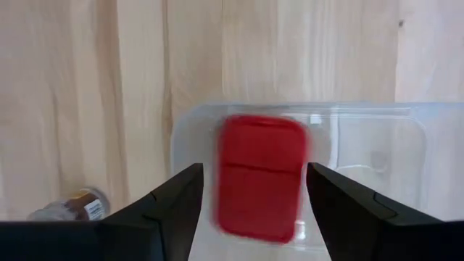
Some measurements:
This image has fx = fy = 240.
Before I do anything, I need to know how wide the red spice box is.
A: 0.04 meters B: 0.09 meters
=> A: 0.04 meters
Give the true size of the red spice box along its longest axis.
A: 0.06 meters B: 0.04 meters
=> A: 0.06 meters
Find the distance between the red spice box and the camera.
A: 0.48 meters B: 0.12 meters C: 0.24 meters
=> B: 0.12 meters
